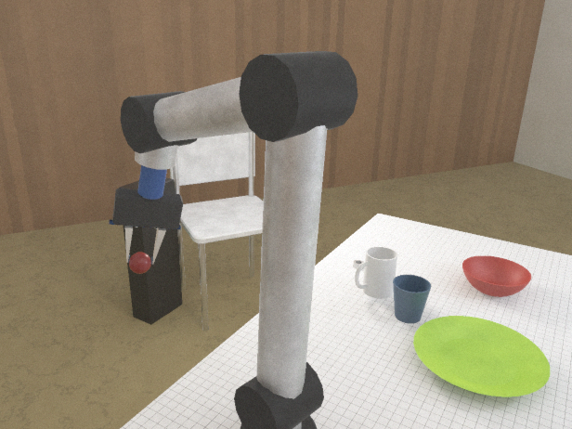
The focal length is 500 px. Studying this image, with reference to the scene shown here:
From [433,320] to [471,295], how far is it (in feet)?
0.645

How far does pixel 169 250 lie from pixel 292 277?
1749mm

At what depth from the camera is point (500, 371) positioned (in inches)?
36.12

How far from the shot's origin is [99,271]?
2.718 metres

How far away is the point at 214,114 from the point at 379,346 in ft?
1.958

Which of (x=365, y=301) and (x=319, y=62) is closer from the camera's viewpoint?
(x=319, y=62)

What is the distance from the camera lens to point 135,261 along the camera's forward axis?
0.904 metres

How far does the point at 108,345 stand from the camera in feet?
6.940

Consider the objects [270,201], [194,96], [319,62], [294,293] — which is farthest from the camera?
[194,96]

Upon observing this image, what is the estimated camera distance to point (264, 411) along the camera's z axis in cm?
66.6

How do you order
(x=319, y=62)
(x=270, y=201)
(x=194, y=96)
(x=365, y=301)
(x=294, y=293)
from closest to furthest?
1. (x=319, y=62)
2. (x=270, y=201)
3. (x=294, y=293)
4. (x=194, y=96)
5. (x=365, y=301)

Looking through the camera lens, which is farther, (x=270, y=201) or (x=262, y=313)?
(x=262, y=313)

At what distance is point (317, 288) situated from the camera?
119.2 cm

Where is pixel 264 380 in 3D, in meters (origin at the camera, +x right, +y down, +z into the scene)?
(-0.029, 0.224, 0.671)

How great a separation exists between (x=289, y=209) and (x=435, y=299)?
0.716 meters

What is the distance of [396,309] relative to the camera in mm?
1071

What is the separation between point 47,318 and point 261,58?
2188mm

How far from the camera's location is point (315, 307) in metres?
1.112

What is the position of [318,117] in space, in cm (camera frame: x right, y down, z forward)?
(3.4, -10.0, 51.6)

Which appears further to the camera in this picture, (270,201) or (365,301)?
(365,301)

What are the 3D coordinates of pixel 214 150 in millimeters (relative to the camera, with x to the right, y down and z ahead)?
(-338, -303, 2372)

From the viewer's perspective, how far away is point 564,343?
3.315ft

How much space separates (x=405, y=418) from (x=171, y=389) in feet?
1.302
